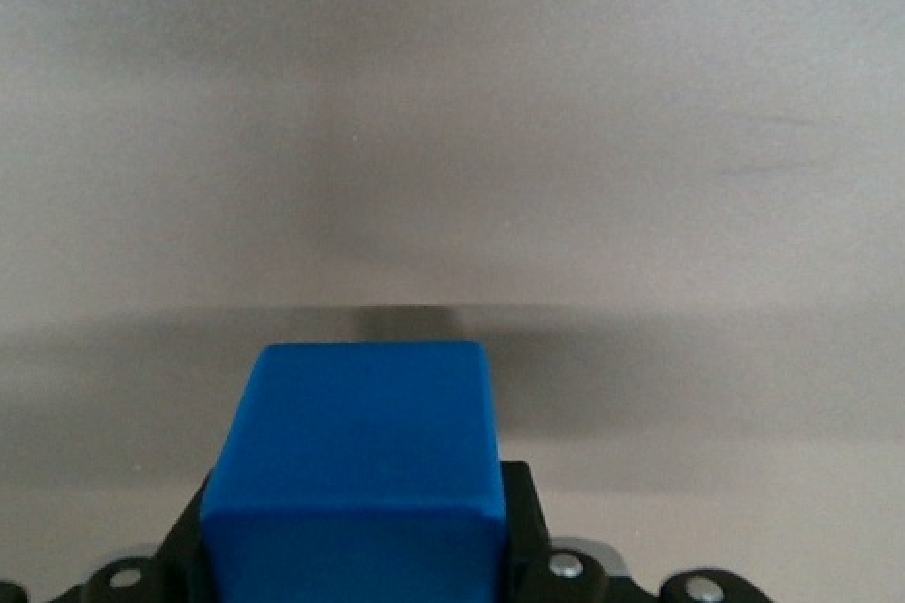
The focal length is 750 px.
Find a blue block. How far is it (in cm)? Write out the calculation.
Pixel: (355, 526)
Endpoints: (202, 515), (502, 512)
Size in pixels = √((502 - 202)² + (515 - 512)²) = 300 px
Actual size ≈ 4.8 cm
Depth = focal length · actual size / size in pixels = 750 · 4.8 / 300 = 12.0 cm
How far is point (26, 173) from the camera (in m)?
0.173
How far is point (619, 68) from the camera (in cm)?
15.3
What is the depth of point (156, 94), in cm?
16.3
